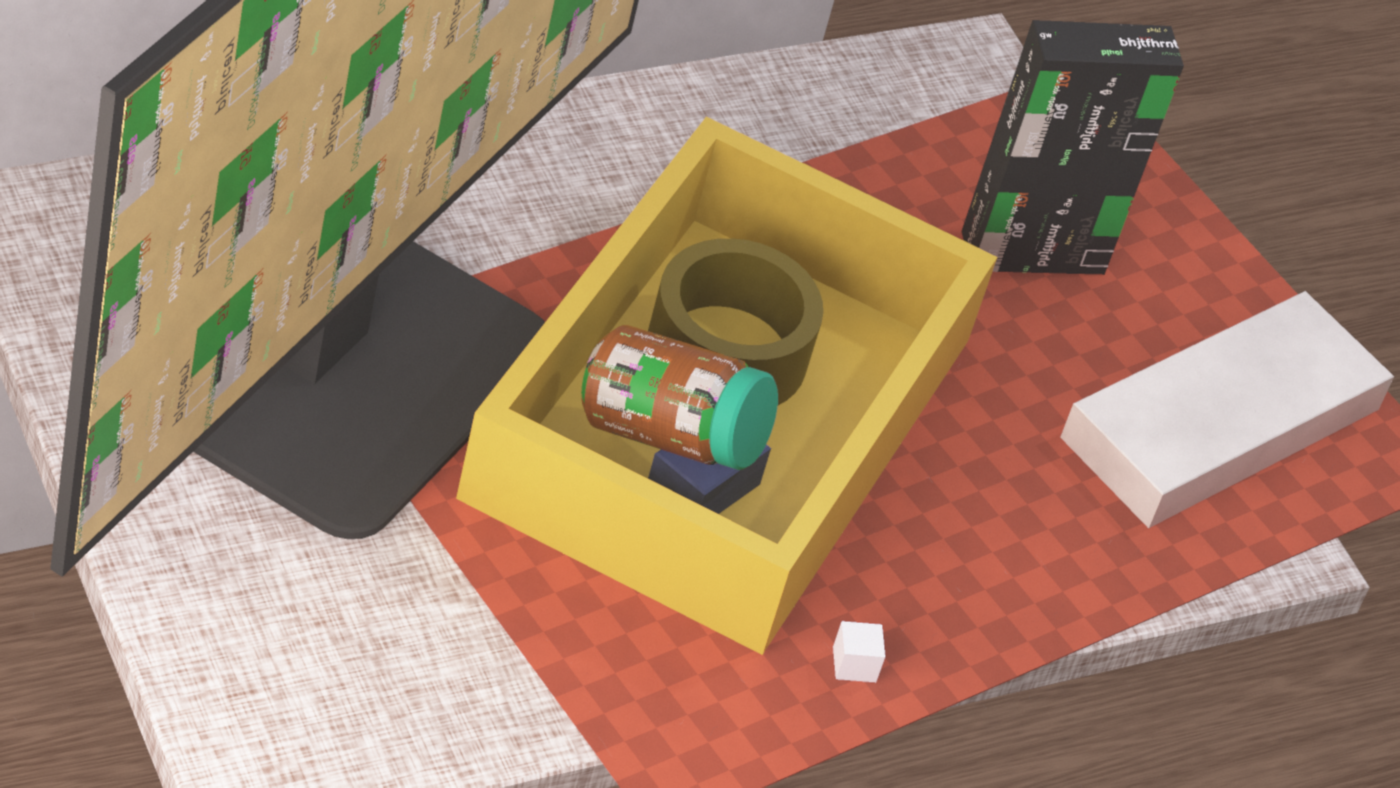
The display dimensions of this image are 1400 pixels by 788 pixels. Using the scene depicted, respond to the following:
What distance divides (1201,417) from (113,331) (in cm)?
73.2

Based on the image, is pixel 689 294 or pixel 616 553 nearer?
pixel 616 553

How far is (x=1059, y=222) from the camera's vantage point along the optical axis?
8.068ft

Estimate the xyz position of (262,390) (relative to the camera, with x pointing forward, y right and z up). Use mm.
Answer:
(2290, -254, 2)

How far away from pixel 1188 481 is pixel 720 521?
318mm

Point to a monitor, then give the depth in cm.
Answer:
[302,250], 214.0 cm

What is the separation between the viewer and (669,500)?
220.4 cm

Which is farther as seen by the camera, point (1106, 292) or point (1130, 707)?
point (1130, 707)

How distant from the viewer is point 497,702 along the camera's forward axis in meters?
2.18

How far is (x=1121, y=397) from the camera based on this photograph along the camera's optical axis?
2.39 metres

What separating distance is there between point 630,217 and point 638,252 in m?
0.02

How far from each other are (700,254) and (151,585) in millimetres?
403

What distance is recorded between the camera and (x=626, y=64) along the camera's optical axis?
2.87 metres

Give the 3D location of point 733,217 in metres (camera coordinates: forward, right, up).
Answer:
(2.445, 0.021, 0.109)

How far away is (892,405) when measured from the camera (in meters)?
2.29

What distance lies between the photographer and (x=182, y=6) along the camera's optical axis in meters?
2.65

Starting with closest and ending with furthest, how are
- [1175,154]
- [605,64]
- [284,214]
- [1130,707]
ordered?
[284,214] → [605,64] → [1130,707] → [1175,154]

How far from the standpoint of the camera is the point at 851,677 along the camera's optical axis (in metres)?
2.24
